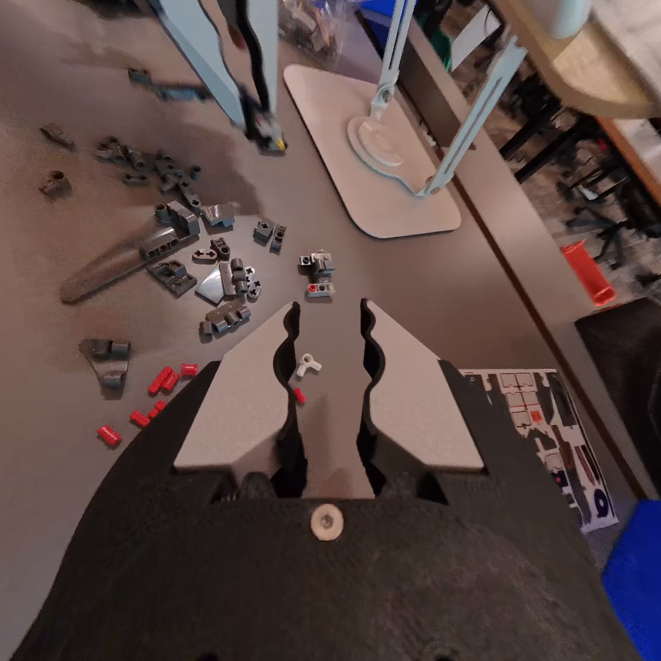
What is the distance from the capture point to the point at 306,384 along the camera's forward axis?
0.191m

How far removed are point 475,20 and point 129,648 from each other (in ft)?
10.067

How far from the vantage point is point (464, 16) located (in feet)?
10.023

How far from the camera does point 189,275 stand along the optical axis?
17.9 cm

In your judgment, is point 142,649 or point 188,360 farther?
point 188,360

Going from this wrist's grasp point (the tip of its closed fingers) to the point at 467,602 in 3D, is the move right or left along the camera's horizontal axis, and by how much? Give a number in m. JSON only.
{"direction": "right", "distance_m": 0.020}

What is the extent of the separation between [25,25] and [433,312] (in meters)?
0.377

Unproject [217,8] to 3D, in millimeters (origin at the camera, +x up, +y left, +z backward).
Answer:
(333, 117, -287)

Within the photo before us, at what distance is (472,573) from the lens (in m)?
0.044

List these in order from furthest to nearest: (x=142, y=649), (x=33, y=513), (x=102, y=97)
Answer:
(x=102, y=97), (x=33, y=513), (x=142, y=649)

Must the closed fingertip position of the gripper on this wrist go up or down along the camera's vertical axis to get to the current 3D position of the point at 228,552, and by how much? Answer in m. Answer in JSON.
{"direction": "down", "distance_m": 0.051}

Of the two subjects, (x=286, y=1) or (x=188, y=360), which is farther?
(x=286, y=1)

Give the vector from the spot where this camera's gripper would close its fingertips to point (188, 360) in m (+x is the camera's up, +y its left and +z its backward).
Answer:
(-0.033, 0.085, -0.012)

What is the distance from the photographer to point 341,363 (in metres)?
0.207

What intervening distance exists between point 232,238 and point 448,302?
0.211 metres

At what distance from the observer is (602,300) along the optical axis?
168.3cm

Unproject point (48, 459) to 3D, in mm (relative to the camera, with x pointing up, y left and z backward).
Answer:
(-59, 129, -127)

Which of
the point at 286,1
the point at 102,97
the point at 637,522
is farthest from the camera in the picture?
the point at 286,1

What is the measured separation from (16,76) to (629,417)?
0.641 meters

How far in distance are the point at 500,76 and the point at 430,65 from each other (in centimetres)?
40.7

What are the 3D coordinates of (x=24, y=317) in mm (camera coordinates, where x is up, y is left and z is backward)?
(6, 155, -140)

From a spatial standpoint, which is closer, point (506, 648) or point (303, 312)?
point (506, 648)

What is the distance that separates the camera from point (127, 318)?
6.28 inches

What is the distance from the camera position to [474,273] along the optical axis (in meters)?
0.317

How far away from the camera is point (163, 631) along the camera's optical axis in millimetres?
38

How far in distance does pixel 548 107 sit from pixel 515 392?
1.901m

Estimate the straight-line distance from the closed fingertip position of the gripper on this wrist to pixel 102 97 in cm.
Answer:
23.1
